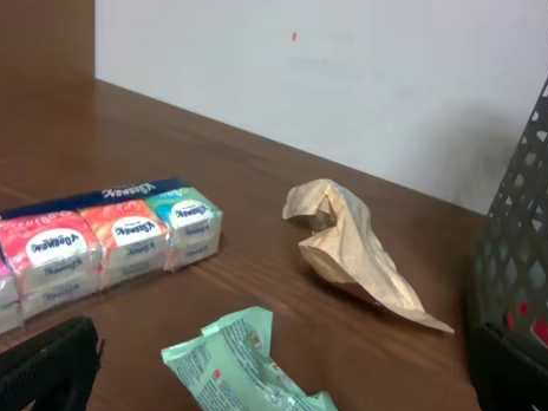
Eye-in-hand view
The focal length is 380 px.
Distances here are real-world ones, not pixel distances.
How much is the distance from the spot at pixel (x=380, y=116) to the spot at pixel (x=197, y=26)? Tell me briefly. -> About 0.321 m apart.
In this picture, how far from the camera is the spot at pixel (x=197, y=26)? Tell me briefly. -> Roughly 0.608 m from the viewpoint.
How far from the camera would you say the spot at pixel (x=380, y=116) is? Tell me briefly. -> The depth is 0.575 m.
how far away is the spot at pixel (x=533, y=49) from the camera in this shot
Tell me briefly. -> It's about 0.474 m away.
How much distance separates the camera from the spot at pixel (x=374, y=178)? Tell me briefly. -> It's 0.613 m away.
